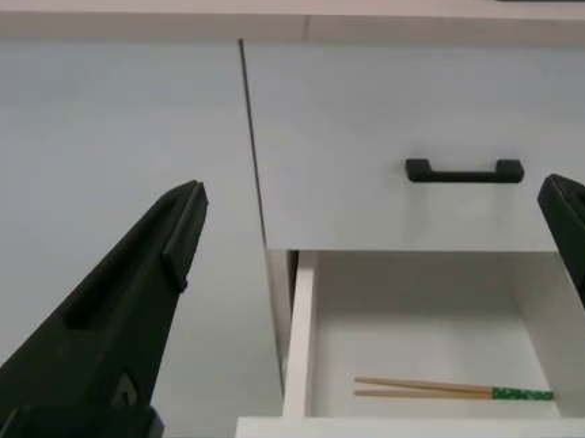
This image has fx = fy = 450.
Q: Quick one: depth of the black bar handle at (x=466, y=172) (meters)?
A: 0.369 m
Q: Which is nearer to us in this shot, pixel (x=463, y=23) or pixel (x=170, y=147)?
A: pixel (x=463, y=23)
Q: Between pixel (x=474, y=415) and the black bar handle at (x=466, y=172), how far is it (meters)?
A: 0.291 m
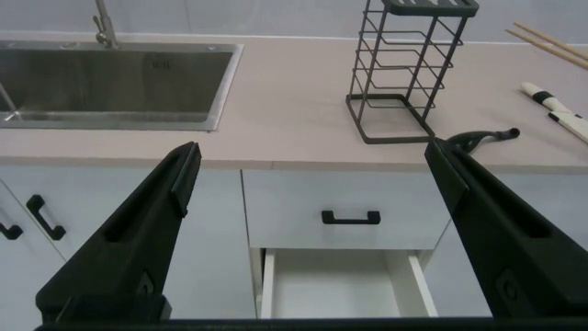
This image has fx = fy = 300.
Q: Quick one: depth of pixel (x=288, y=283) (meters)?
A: 0.711 m
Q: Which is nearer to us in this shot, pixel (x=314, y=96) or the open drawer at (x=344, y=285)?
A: pixel (x=314, y=96)
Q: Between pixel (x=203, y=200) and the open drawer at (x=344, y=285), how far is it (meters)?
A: 0.413 m
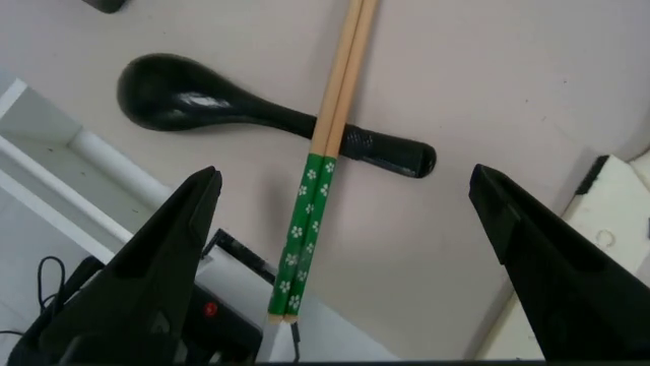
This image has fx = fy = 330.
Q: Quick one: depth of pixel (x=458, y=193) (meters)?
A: 0.162 m
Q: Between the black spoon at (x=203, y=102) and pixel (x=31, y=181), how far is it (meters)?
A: 0.428 m
